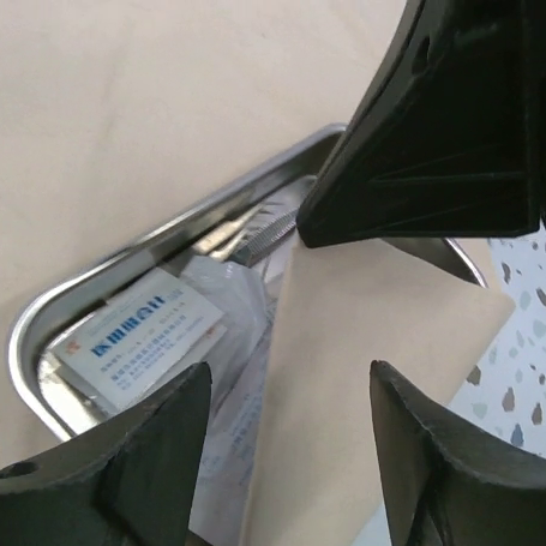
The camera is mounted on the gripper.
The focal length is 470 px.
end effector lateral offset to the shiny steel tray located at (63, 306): 101 mm to the left.
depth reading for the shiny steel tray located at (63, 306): 199 mm.
